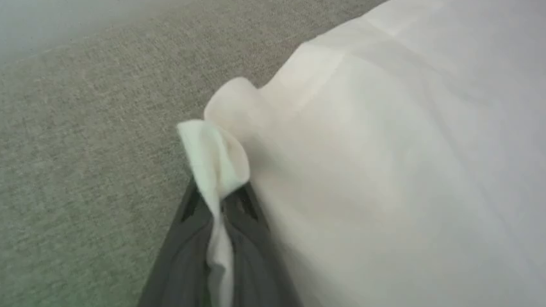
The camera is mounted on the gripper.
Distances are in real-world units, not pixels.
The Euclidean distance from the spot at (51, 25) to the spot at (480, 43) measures 0.264 m.
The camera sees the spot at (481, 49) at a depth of 0.180 m.
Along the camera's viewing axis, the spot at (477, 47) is 0.180 m out.
